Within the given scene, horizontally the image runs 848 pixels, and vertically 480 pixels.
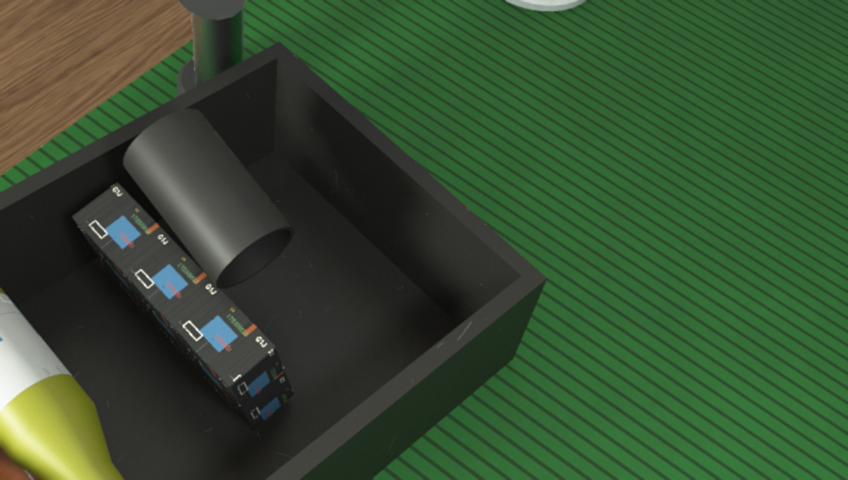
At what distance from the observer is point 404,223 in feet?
2.78

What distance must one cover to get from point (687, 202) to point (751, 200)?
65 millimetres

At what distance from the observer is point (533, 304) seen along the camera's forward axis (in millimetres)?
789

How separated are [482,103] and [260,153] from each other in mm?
227

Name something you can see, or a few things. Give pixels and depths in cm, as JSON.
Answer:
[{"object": "mug", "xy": [207, 197], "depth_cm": 71.0}]

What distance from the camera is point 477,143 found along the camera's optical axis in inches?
39.12

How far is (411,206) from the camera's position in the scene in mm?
826

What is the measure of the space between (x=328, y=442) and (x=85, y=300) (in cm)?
27.8

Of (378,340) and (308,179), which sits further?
(308,179)

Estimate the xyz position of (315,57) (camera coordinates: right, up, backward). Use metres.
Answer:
(-0.106, 0.178, -1.030)

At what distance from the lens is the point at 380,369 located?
2.744 feet

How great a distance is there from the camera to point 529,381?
852 millimetres

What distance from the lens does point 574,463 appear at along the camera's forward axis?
81.5cm

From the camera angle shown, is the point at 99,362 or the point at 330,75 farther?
the point at 330,75

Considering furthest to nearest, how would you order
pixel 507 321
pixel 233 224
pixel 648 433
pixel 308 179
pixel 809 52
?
1. pixel 809 52
2. pixel 308 179
3. pixel 648 433
4. pixel 507 321
5. pixel 233 224

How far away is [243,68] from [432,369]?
302 millimetres

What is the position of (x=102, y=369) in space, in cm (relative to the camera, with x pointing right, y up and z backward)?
(-24.4, -9.8, -80.3)

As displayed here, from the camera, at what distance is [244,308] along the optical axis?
2.793 feet
